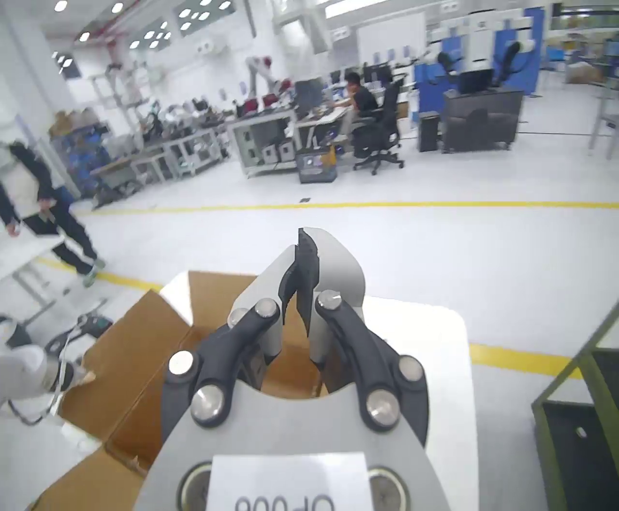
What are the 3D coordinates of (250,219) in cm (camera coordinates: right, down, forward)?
(-58.1, -31.9, 264.1)

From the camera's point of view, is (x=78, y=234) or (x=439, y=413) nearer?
(x=439, y=413)

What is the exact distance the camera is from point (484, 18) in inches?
89.54

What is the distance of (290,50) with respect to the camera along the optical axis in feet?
15.38

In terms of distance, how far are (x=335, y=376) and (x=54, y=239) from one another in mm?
2452

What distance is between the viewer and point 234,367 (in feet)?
0.23

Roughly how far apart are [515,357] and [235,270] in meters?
1.82

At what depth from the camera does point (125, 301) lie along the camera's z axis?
6.317ft

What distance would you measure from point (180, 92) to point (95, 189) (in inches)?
122.78

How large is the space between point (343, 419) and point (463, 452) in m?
0.48

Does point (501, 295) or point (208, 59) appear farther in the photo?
point (208, 59)

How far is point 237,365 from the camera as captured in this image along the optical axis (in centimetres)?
7.1

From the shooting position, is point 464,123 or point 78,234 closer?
point 78,234

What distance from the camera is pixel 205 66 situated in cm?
532.6

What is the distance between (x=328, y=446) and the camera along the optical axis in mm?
51

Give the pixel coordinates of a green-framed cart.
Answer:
(580, 411)

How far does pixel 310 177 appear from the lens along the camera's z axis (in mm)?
3061

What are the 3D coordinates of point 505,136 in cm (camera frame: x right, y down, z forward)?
(248.4, -136.0, 262.6)
